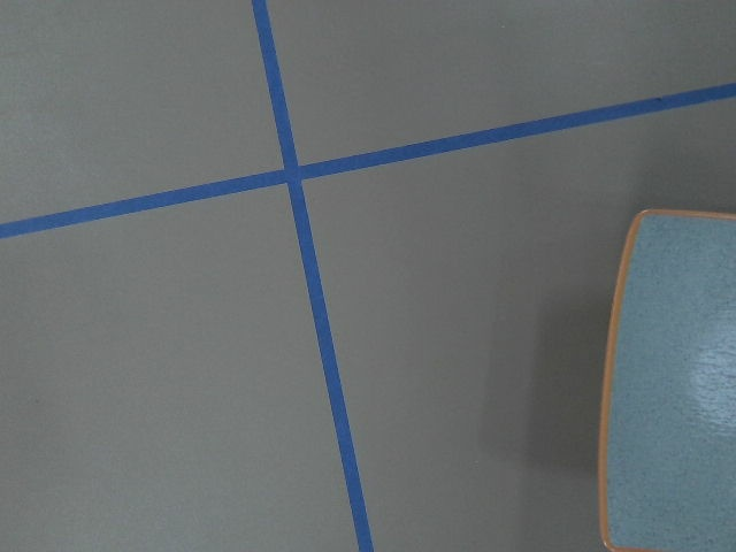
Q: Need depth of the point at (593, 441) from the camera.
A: 381 mm
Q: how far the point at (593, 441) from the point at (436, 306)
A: 148 mm
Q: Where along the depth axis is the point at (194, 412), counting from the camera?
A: 377 mm
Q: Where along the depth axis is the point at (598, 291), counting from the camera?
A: 381 mm
